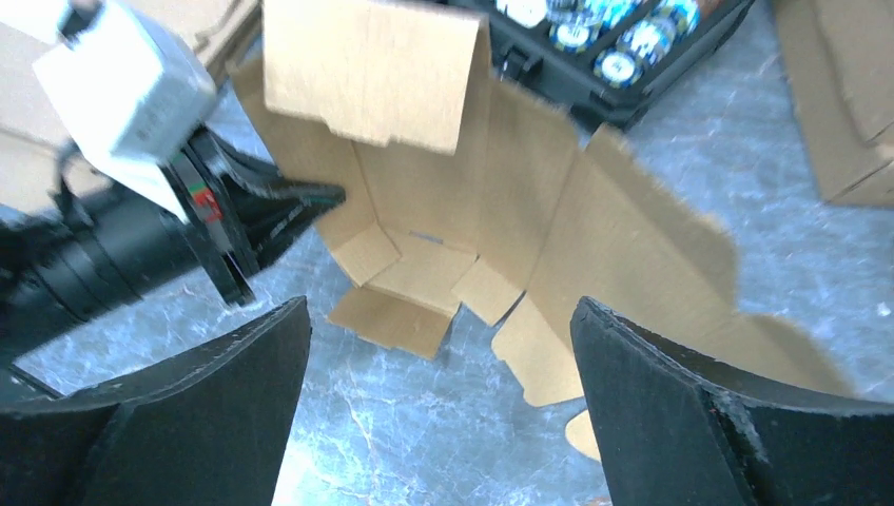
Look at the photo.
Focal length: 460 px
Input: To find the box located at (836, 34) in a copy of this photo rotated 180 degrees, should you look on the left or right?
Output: left
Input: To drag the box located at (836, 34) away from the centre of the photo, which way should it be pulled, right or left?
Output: right
